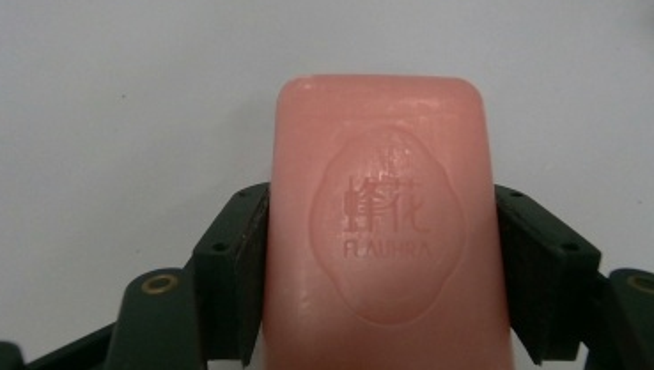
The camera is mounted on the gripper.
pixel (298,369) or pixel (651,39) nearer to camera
pixel (298,369)
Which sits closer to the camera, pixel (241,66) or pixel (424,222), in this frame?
pixel (424,222)
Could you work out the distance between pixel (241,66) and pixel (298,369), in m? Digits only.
0.101
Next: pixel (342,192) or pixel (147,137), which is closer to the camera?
pixel (342,192)
